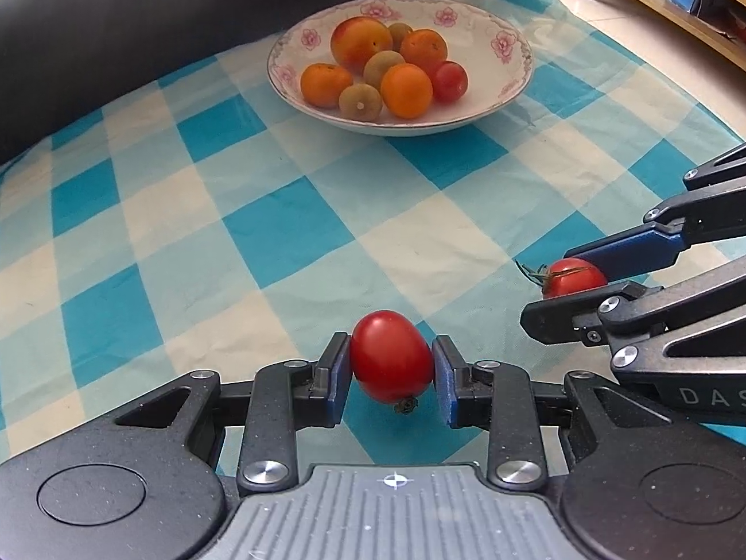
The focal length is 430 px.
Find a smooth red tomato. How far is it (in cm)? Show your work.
Location: (391, 355)
Opposite edges: (365, 315), (413, 397)
Apparent span = √((413 − 365)² + (397 − 315)²) = 95 px
True span ≈ 3.3 cm
Depth = focal length × true span ÷ apparent span = 430 × 3.3 ÷ 95 = 14.9 cm
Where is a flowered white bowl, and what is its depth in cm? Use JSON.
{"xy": [505, 100], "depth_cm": 23.4}
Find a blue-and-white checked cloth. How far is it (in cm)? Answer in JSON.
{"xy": [282, 226], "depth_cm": 22.7}
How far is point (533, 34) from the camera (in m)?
0.341
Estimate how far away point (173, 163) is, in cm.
25.7
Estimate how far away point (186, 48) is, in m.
0.311
